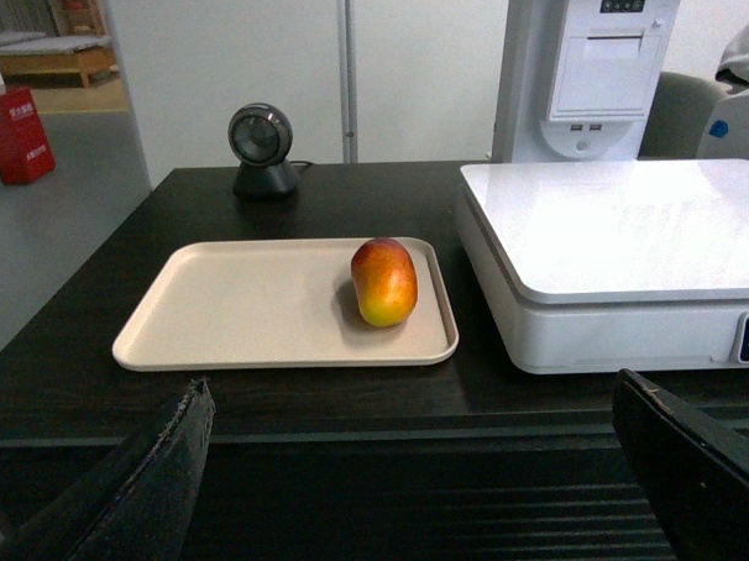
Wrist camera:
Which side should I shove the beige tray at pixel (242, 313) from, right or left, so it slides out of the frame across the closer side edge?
Right.
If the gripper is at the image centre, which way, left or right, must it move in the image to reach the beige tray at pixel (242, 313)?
Left.
